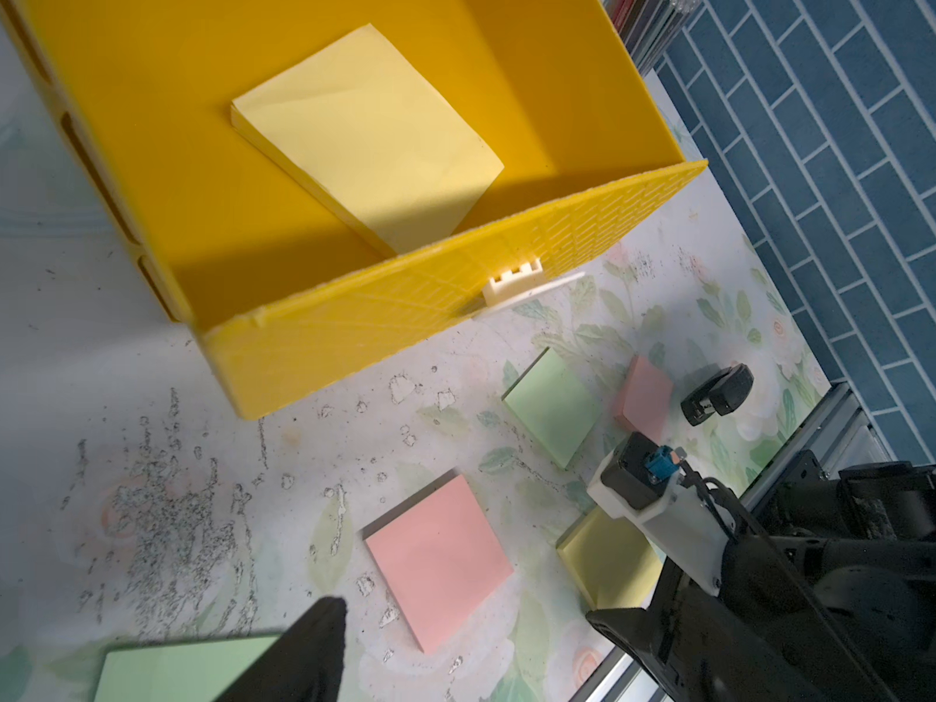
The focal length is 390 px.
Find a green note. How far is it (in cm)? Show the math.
Pixel: (549, 398)
Edge pixels: (524, 372), (583, 439)
Size in pixels = sqrt((583 - 524)^2 + (439 - 372)^2) = 89 px
Actual size ≈ 8.0 cm
Depth = focal length * actual size / size in pixels = 390 * 8.0 / 89 = 35.1 cm
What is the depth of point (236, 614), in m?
0.22
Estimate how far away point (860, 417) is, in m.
0.63
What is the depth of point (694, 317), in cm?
50.7
